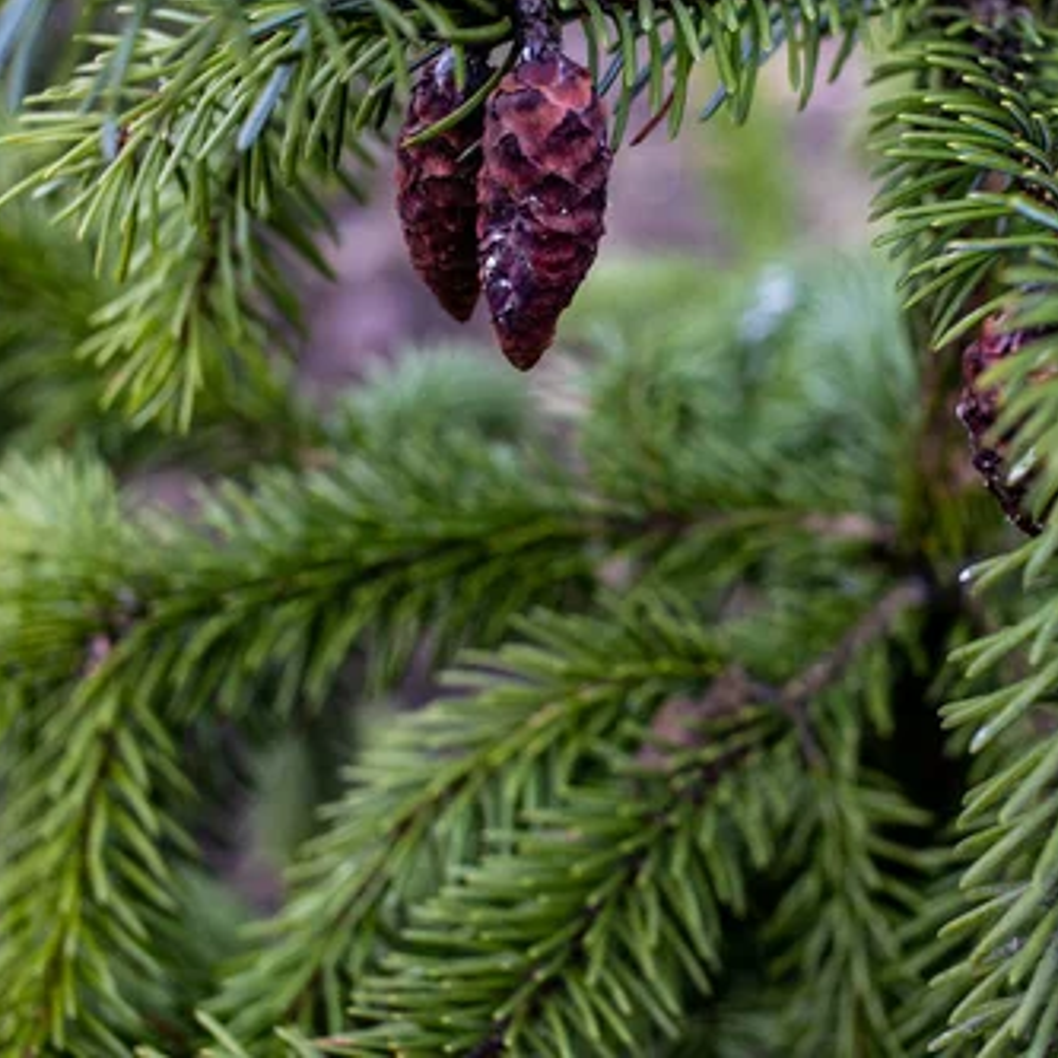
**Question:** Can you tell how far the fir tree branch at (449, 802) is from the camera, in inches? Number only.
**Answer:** 9.7

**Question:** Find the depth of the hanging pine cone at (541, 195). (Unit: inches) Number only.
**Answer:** 7.4

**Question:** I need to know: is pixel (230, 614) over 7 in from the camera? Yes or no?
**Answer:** yes

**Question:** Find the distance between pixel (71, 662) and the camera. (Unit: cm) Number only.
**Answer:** 25.7

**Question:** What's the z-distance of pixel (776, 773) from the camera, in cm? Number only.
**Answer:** 24.8

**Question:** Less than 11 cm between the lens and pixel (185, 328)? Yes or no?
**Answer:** no

